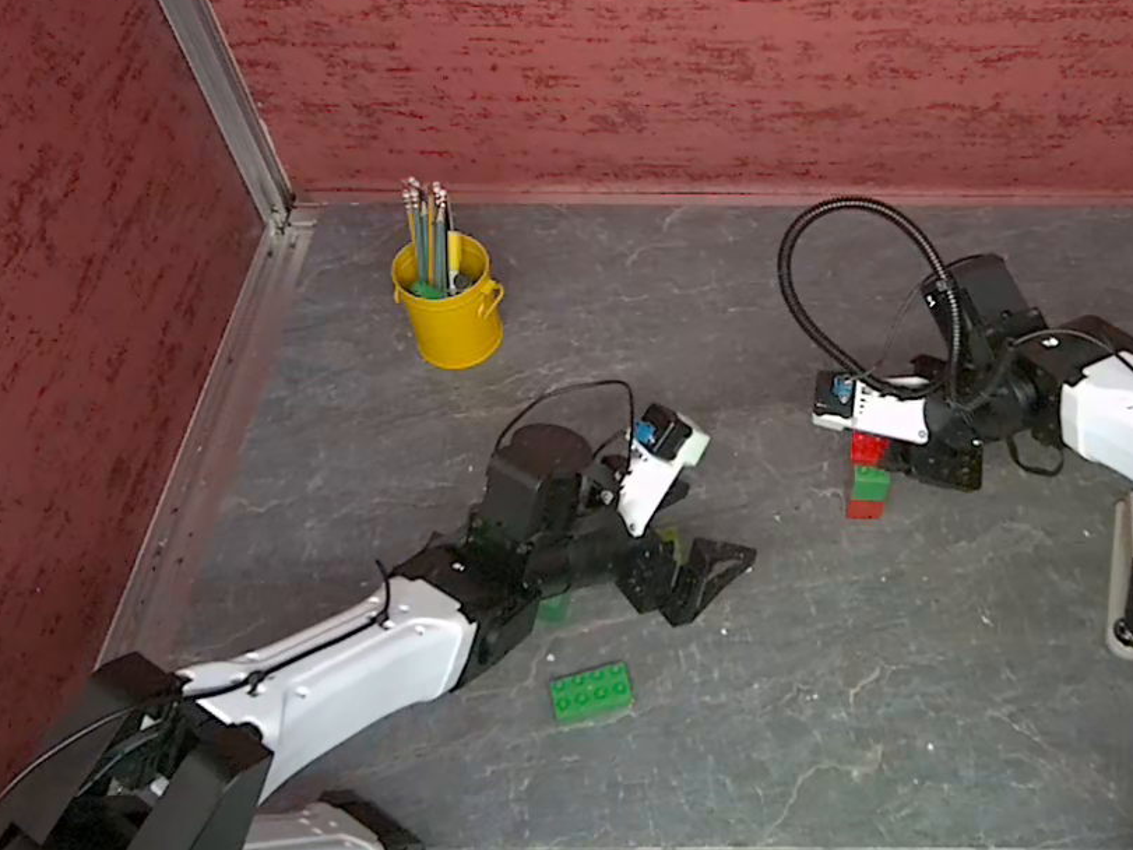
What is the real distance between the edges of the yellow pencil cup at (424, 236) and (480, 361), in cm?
14.7
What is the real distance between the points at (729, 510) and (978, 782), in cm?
31.4
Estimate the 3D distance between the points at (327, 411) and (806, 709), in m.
0.564
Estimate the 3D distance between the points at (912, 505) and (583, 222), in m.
0.513
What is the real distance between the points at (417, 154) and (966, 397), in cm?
75.8
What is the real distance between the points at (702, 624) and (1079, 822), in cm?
34.2
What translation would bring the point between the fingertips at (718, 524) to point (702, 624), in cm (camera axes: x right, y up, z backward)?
-1.5, -10.3, -6.3
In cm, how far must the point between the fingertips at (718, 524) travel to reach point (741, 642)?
12.9
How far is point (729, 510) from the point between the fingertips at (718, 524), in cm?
13.6
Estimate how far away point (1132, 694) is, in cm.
87.0
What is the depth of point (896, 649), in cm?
89.2
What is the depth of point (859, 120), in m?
1.162
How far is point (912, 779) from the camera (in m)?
0.826
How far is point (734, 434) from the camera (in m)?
1.029
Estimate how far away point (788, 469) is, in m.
1.009
